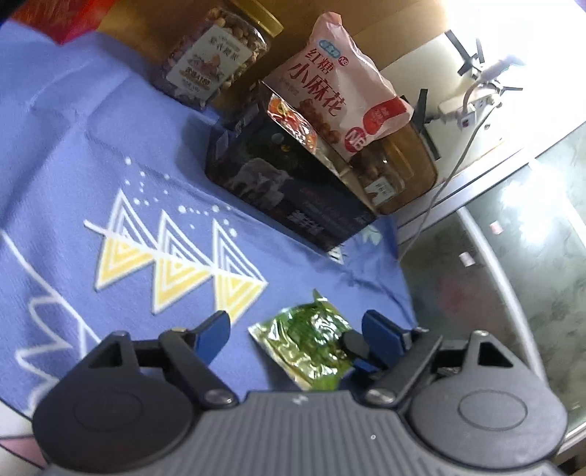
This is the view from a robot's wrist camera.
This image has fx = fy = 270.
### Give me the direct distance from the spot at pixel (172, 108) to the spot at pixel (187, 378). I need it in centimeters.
about 29.1 centimeters

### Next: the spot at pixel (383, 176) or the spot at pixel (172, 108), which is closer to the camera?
the spot at pixel (172, 108)

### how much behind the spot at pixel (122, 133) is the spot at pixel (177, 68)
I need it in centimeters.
about 7.2 centimeters

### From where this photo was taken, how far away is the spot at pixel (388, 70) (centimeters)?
about 39.1 centimeters

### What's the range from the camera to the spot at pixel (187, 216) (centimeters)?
about 19.0 centimeters

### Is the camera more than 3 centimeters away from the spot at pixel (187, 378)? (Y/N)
Y

